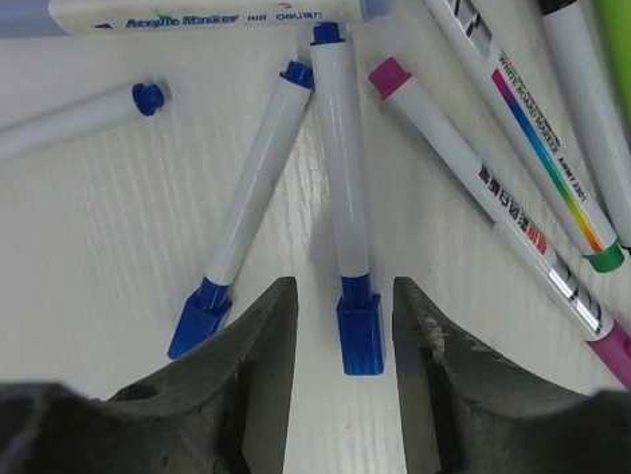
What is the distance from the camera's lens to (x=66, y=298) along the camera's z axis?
191mm

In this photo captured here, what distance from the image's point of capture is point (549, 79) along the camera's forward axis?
0.433ft

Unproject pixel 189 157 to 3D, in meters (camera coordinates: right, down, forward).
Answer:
(-0.038, -0.024, 0.162)

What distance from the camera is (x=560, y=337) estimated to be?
0.157 meters

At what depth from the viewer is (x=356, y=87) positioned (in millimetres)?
144

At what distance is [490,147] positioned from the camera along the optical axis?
14.1cm

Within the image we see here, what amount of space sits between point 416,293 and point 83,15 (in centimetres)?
11.6

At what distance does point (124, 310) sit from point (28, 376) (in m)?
0.055

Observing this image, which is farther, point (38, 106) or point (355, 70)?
point (38, 106)

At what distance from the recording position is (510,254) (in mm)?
152

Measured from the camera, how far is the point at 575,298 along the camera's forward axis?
0.143 m

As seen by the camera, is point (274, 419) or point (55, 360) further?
point (55, 360)

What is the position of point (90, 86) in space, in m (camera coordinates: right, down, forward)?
(-0.068, -0.045, 0.161)

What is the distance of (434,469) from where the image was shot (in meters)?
0.074

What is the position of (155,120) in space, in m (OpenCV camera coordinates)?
(-0.048, -0.035, 0.160)

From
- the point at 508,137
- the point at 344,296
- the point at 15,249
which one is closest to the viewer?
the point at 508,137

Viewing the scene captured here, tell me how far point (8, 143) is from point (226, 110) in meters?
0.070

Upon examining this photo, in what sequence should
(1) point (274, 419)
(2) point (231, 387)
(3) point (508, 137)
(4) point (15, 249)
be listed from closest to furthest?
(2) point (231, 387) → (1) point (274, 419) → (3) point (508, 137) → (4) point (15, 249)

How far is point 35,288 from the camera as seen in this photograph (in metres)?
0.192

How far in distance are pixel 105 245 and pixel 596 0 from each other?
0.162 meters

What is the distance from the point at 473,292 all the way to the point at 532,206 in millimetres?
32

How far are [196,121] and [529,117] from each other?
9.4 centimetres

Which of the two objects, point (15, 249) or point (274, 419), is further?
point (15, 249)
